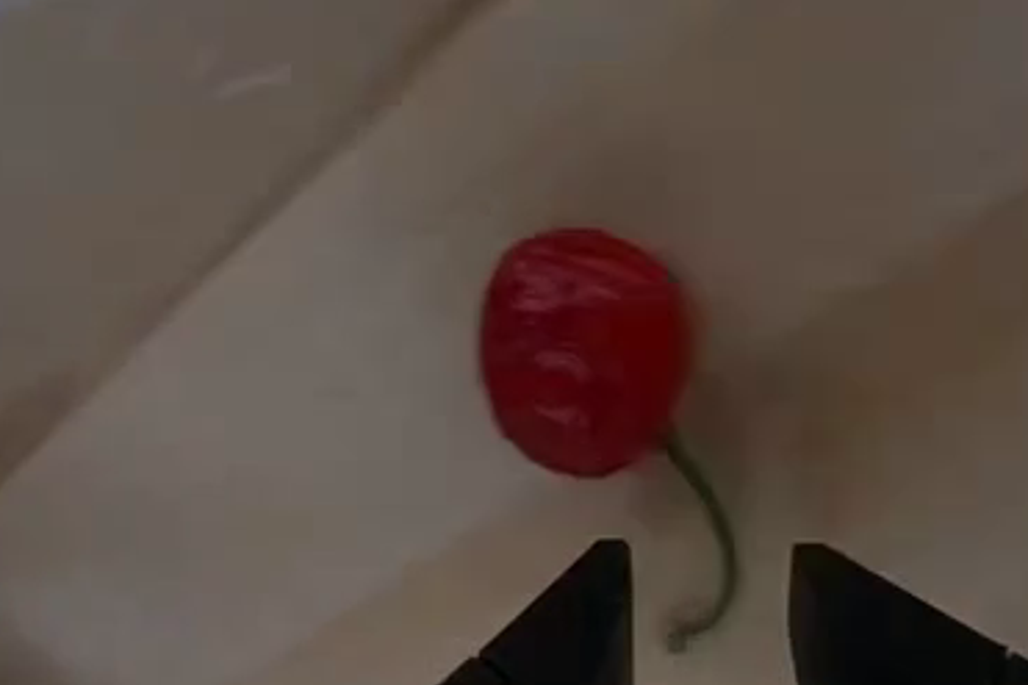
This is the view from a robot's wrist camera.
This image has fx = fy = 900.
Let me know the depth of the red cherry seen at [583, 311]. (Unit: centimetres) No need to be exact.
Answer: About 9 cm.
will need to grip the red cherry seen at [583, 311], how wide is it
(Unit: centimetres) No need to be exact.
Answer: About 2 cm.
